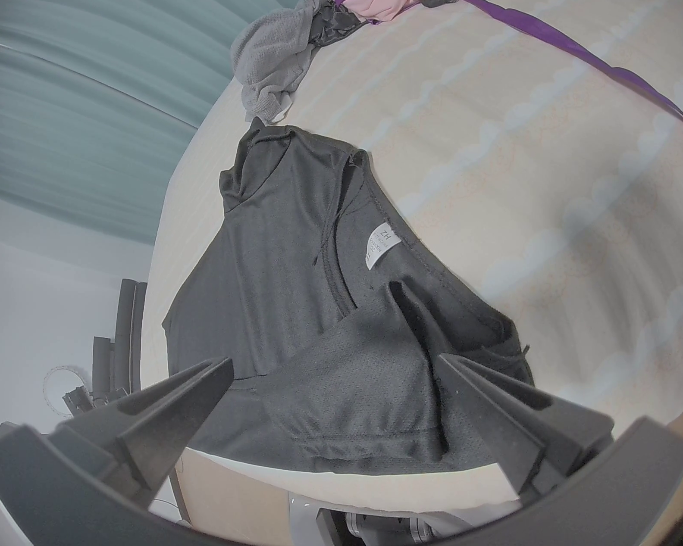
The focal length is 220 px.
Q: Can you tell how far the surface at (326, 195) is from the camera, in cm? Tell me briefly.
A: The distance from the camera to the surface at (326, 195) is 19.9 centimeters.
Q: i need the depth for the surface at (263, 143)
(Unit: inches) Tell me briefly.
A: The depth of the surface at (263, 143) is 10.2 inches.
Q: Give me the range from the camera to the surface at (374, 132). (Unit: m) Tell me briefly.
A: The range from the camera to the surface at (374, 132) is 0.180 meters.
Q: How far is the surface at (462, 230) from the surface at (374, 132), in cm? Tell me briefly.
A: The surface at (462, 230) and the surface at (374, 132) are 12.3 centimeters apart.
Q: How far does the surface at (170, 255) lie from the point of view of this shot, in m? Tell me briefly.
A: The range from the camera to the surface at (170, 255) is 0.600 meters.
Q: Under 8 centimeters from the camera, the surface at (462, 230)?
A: No
